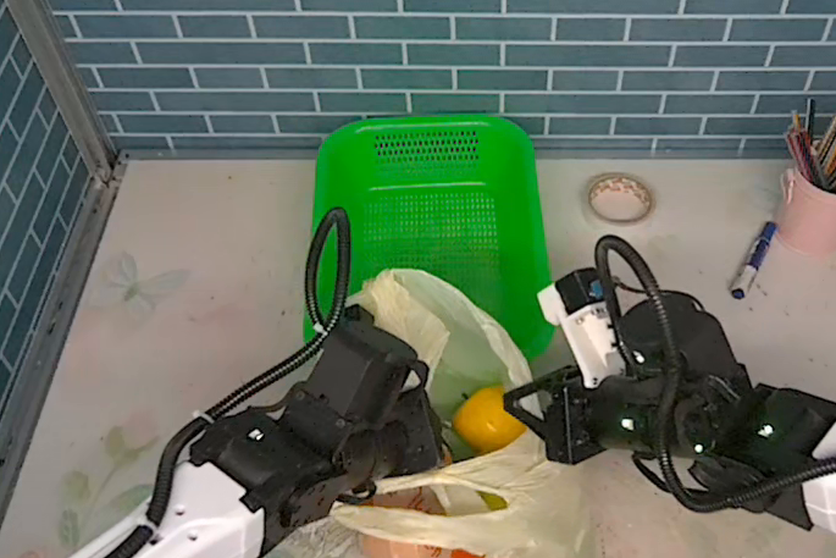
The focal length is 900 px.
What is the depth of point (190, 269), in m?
1.106
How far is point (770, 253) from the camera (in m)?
1.137
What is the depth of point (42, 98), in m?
1.128
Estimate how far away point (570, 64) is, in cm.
114.7
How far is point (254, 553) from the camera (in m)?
0.553
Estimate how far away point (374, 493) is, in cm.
70.2
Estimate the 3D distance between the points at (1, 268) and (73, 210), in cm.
21.6
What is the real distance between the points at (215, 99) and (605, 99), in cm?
52.0
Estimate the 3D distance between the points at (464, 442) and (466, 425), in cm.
1.7
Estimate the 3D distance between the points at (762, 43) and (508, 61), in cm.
32.0
